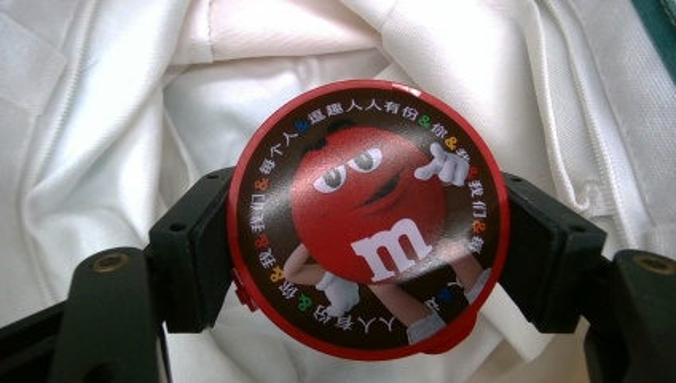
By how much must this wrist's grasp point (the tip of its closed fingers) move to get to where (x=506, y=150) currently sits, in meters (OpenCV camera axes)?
(0.068, -0.021, 0.047)

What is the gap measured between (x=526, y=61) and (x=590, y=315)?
12.5 cm

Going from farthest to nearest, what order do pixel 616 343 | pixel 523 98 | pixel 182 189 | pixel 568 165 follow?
pixel 182 189 → pixel 523 98 → pixel 568 165 → pixel 616 343

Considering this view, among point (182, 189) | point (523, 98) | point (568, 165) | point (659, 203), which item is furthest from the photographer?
point (182, 189)

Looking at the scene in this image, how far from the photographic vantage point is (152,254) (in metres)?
0.07

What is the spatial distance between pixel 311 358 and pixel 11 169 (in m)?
0.13

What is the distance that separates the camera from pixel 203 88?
191mm

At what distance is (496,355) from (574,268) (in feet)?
0.40

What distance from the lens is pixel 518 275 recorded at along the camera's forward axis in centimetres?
8.0

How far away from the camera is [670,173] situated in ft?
0.34

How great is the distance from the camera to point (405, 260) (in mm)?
66

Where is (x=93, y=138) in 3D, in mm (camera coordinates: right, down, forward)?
(-96, -21, 134)

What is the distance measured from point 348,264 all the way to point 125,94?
128 millimetres

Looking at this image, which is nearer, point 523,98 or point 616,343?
point 616,343

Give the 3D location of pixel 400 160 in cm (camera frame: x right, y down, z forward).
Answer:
(1.3, -0.6, 6.9)

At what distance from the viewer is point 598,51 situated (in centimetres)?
12.4

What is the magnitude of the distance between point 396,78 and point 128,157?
5.31 inches

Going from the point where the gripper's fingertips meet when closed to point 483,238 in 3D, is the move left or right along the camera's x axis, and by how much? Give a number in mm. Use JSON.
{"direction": "right", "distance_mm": 19}

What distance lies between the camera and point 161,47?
0.15 m

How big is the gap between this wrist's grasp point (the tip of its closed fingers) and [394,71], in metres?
0.10

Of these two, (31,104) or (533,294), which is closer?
(533,294)

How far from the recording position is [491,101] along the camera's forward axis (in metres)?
0.16

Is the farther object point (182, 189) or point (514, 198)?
point (182, 189)

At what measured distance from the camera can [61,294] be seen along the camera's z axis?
123 mm

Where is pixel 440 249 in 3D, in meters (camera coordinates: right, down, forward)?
(0.020, 0.011, 0.067)

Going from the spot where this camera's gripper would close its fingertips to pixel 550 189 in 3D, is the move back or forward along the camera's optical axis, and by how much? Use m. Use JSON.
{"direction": "forward", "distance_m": 0.033}
